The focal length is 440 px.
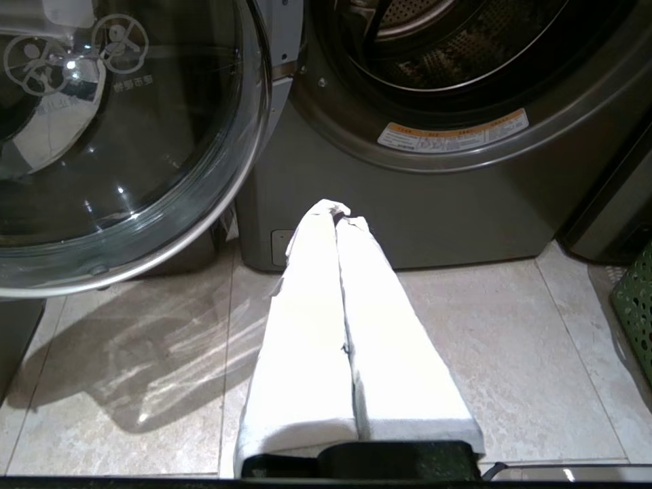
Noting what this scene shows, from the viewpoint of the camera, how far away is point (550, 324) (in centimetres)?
90.2

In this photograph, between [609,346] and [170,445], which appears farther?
[609,346]

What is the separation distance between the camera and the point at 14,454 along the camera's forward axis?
2.165ft

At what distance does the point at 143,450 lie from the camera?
2.239 ft

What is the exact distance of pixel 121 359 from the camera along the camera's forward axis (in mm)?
777

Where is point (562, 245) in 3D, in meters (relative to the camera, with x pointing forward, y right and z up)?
(1.036, 0.529, -0.002)

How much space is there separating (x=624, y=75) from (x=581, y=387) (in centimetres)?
52.3

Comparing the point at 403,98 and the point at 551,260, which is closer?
the point at 403,98

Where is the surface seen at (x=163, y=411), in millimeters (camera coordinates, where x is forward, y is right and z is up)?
(726, -277, -282)

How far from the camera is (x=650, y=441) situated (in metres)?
0.768

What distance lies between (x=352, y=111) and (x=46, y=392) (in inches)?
27.40

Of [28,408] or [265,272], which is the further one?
[265,272]

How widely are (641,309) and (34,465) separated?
106.8 centimetres

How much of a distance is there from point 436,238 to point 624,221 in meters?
0.373

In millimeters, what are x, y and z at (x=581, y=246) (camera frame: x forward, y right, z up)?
(978, 539, -5)

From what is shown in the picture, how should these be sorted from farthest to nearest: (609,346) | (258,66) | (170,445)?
(609,346) → (170,445) → (258,66)

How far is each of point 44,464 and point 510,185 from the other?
35.19 inches

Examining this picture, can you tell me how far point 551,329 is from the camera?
0.893 meters

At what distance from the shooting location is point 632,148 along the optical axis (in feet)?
2.660

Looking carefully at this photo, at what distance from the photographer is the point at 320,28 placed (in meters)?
0.573

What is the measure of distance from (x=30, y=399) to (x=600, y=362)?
102.6 centimetres

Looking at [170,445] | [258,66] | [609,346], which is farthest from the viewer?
[609,346]

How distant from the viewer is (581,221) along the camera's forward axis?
3.122ft
